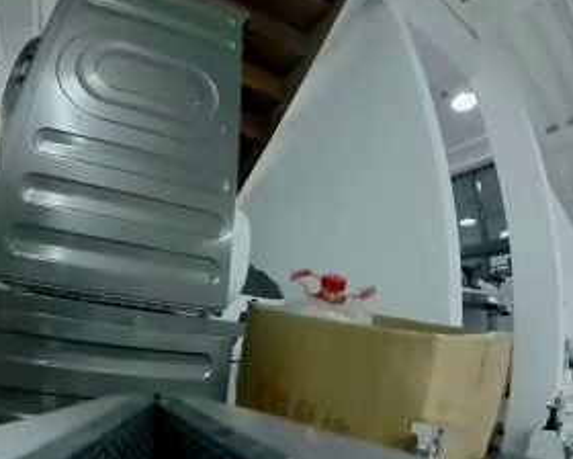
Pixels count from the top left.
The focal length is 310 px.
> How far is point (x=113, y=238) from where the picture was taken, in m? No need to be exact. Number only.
0.46
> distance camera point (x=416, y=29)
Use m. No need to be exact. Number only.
1.62
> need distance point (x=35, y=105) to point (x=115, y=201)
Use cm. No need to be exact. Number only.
24
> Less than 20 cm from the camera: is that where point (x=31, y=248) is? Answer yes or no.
No.
